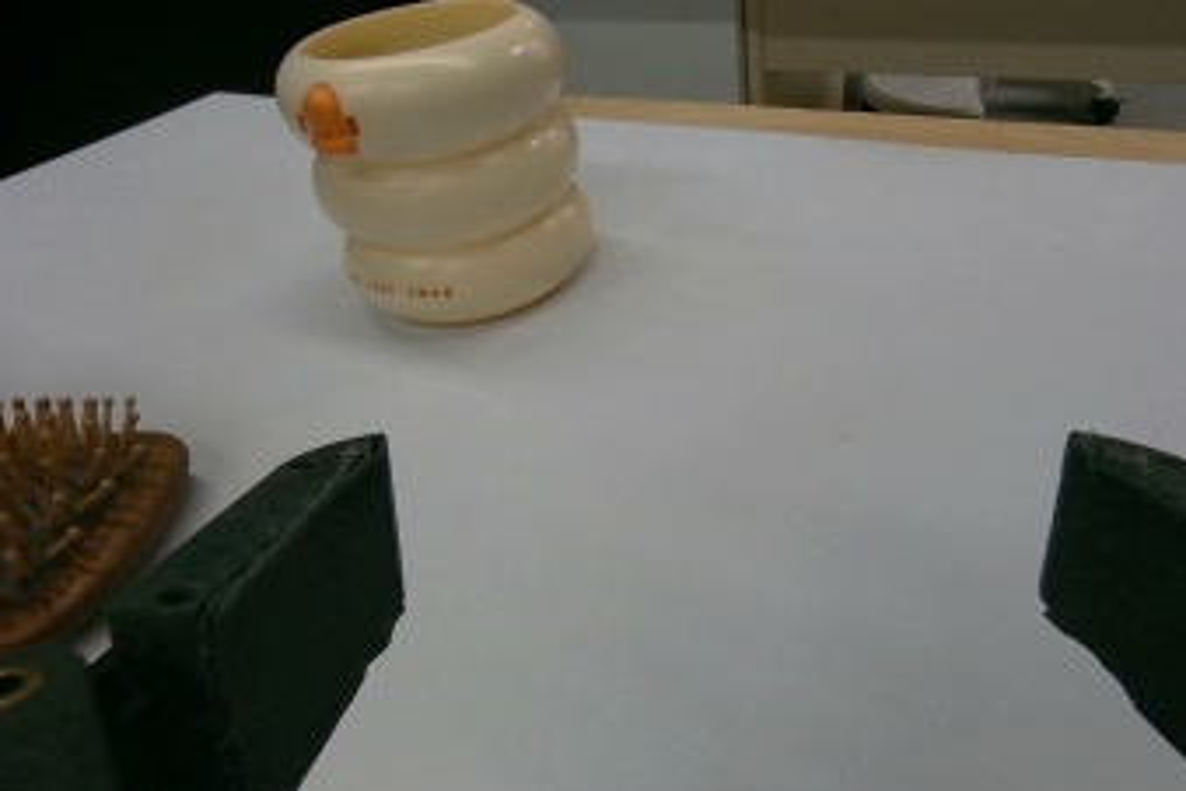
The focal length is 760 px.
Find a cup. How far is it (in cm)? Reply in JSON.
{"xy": [442, 159], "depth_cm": 26.0}
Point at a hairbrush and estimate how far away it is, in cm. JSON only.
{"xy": [36, 509], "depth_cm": 20.8}
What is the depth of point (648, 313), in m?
0.293
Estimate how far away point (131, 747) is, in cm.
6.0
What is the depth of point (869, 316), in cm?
27.4
